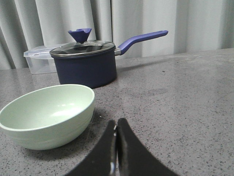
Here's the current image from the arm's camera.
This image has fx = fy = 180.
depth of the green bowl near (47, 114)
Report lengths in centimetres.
31.8
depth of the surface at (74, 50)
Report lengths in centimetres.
43.9
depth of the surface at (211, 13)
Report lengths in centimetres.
64.0
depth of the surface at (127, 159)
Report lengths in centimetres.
7.1
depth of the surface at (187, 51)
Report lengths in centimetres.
70.2
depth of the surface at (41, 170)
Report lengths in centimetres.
22.0
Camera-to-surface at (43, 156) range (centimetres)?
24.2
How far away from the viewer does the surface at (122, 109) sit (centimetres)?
33.5
